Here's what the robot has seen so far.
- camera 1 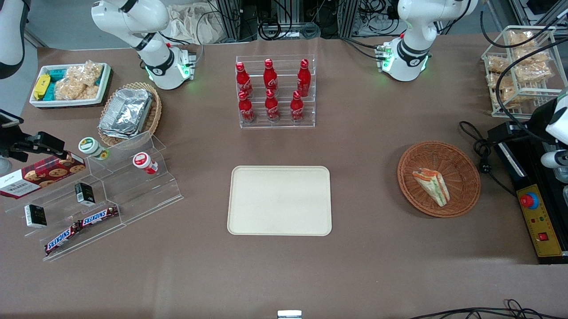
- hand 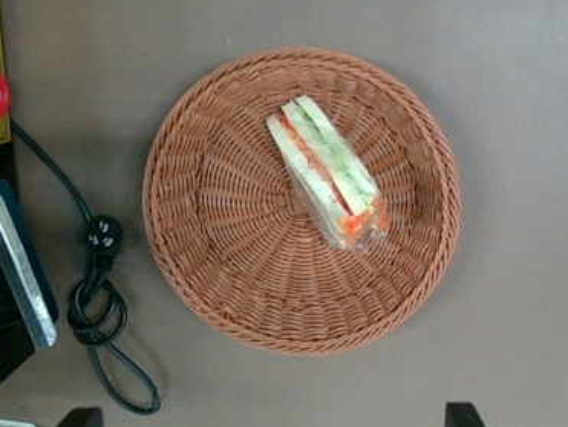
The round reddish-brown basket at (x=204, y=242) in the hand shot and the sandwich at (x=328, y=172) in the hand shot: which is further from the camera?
the round reddish-brown basket

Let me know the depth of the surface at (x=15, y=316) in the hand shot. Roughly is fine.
24 inches

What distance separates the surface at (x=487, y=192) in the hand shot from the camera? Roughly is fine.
23 inches

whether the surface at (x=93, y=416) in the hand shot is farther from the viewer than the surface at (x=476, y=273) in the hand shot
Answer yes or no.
no

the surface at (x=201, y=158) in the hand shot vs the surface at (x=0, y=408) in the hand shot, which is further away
the surface at (x=0, y=408) in the hand shot

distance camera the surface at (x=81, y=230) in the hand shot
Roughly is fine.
25 inches

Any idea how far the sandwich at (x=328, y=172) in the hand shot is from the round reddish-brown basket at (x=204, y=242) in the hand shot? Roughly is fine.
7 inches

